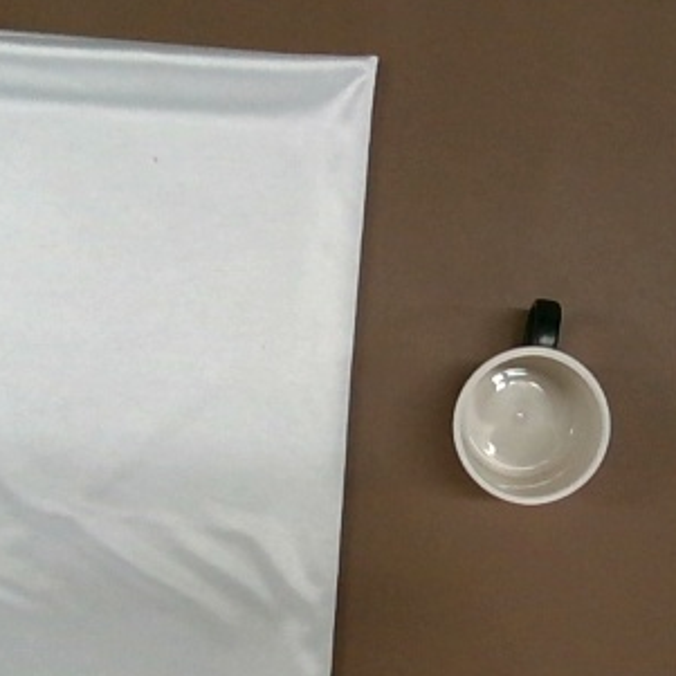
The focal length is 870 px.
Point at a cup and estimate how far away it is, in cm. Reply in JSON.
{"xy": [531, 414], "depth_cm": 60.4}
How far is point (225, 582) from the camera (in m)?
0.627
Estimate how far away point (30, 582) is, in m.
0.634
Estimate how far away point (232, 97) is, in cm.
59.5
